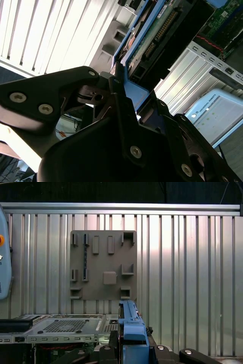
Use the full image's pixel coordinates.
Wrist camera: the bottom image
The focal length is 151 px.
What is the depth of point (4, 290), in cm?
43.1
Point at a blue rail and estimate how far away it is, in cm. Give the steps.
Pixel: (131, 324)
Edge pixels: (119, 332), (146, 331)
Size in pixels = sqrt((146 - 119)**2 + (332 - 331)**2) = 27 px
Actual size ~ 2.3 cm
Distance from the camera = focal length * actual size / size in pixels = 151 * 2.3 / 27 = 12.9 cm
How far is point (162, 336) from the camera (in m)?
0.474
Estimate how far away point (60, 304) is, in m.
0.470
